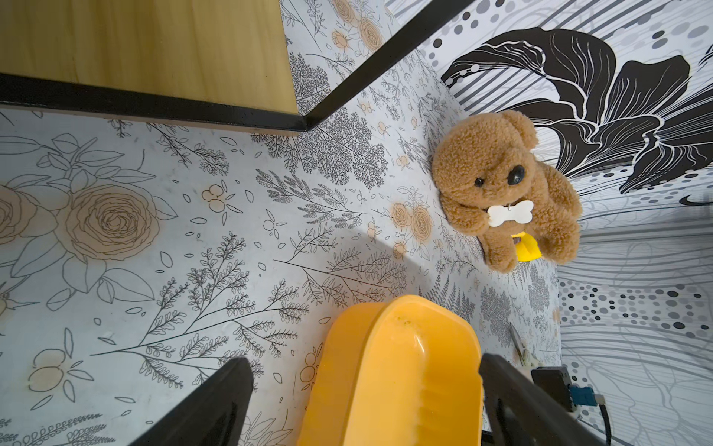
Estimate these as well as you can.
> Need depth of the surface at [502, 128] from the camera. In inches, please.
11.8
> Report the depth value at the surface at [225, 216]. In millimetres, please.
173
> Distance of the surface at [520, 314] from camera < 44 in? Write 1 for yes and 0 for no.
1
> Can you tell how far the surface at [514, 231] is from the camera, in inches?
14.4
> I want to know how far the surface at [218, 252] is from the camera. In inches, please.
6.6
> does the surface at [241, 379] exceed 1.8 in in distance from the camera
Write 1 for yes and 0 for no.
1
